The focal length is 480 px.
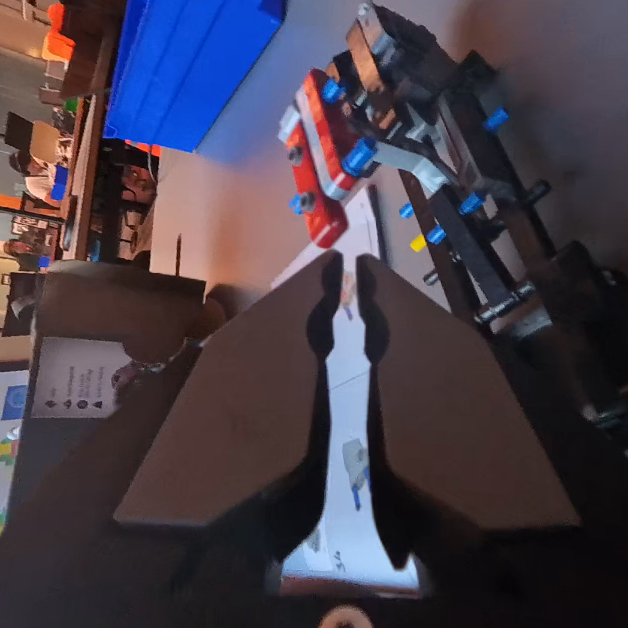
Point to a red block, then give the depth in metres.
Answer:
[321,156], 0.124 metres

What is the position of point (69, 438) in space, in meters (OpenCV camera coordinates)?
(-0.151, 0.077, 0.320)

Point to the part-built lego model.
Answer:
(449, 162)

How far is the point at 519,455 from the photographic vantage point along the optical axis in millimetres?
72

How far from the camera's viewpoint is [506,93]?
0.186m

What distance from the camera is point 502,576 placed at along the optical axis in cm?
5.9

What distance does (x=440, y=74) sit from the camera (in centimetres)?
16.7

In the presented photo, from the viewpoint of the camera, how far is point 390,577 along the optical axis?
0.204 m

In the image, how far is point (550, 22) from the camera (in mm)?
171

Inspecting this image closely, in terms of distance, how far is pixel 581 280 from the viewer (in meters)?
0.126

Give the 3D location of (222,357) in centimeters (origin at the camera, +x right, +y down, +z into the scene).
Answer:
(-1.7, 0.8, 9.5)

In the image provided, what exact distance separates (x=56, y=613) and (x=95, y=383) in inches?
12.01

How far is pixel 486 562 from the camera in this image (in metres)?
0.060

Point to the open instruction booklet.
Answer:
(352,430)
